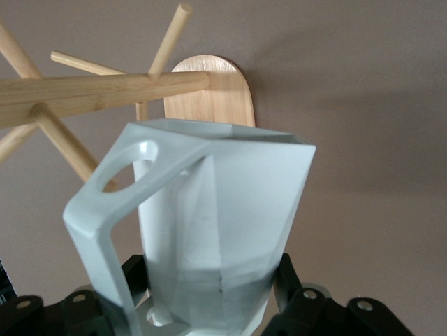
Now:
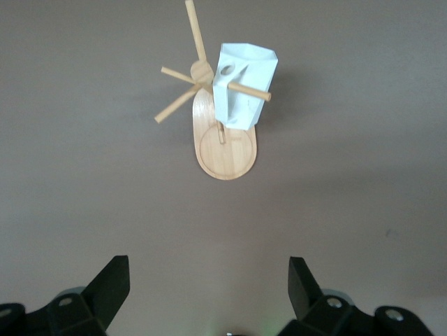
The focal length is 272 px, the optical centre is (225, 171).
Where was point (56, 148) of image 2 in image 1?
[26, 141]
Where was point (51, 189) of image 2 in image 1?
[30, 185]
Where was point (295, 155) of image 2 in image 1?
[321, 182]
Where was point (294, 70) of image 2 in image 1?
[331, 33]
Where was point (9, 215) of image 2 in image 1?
[2, 205]
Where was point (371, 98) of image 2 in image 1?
out of view
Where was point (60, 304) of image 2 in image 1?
on the gripper
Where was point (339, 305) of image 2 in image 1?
on the gripper
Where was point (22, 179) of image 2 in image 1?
[3, 171]
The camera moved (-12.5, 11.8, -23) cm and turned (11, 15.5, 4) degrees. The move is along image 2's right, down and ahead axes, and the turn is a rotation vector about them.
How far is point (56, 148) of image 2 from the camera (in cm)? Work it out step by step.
Match in image 1: (26, 141)
Lens distortion: small
Without the rotation = (26, 141) rotated by (-11, -15.5, -4) degrees = (-120, 214)
Disparity in x = -120 - 56 = -176 px
Pixels from centre = -120 - 225 = -345 px
Depth = (focal length × move right - pixels from centre × move ahead) / disparity = (272 × (-12.5) - (-345) × (-23)) / (-176) = (-3400 - 7935) / (-176) = -11335 / (-176) = 64.4 cm
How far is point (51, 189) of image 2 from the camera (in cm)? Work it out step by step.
Match in image 1: (30, 185)
Lens distortion: small
Without the rotation = (30, 185) rotated by (-11, -15.5, -4) degrees = (-121, 273)
Disparity in x = -121 - 51 = -172 px
Pixels from centre = -121 - 225 = -346 px
Depth = (focal length × move right - pixels from centre × move ahead) / disparity = (272 × (-12.5) - (-346) × (-23)) / (-172) = (-3400 - 7958) / (-172) = -11358 / (-172) = 66.0 cm
